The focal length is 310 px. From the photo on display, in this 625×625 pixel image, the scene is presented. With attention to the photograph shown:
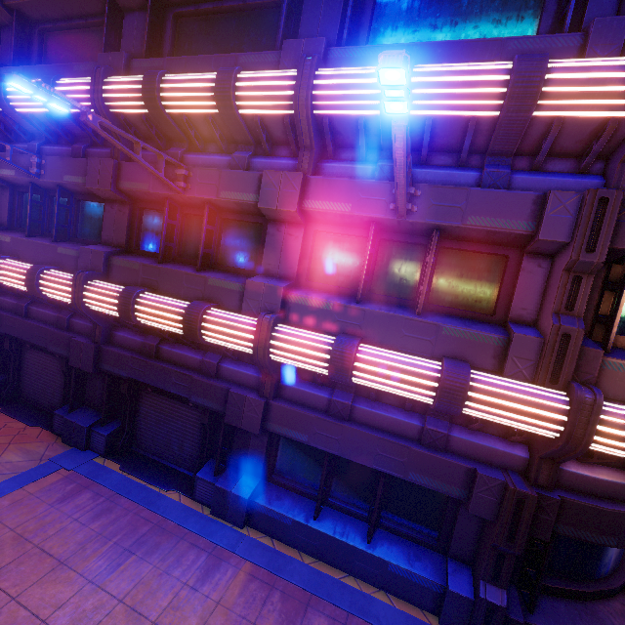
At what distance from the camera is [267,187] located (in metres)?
6.33

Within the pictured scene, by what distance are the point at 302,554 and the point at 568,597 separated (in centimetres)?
500

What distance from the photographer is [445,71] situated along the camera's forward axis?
15.8 feet

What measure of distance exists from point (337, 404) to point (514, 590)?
4.48 metres

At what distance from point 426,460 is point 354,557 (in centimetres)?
258

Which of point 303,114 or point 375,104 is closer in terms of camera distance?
point 375,104

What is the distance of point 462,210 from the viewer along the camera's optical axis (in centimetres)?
533

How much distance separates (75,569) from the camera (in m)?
5.48

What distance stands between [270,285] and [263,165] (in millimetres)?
2676

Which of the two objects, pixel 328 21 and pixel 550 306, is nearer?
pixel 550 306

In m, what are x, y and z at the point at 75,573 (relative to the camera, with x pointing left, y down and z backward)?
(4.11, 4.53, -5.42)

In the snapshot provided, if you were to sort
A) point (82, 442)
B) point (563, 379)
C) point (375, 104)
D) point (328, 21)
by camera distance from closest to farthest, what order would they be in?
point (563, 379) < point (375, 104) < point (328, 21) < point (82, 442)

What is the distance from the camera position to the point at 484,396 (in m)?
4.85

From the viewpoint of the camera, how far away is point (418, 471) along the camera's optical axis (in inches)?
227

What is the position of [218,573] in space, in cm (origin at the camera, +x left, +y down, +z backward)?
(177, 490, -586)

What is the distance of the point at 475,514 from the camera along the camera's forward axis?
5371mm

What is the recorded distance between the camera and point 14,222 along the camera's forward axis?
994 cm

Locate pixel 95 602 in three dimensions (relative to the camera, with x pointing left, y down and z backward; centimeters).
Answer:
(351, 468, -505)

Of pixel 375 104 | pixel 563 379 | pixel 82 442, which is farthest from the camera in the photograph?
pixel 82 442

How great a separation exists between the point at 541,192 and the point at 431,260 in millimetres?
1896

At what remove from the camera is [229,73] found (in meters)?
5.91

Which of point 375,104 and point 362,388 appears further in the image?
point 362,388

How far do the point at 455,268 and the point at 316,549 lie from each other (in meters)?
6.40
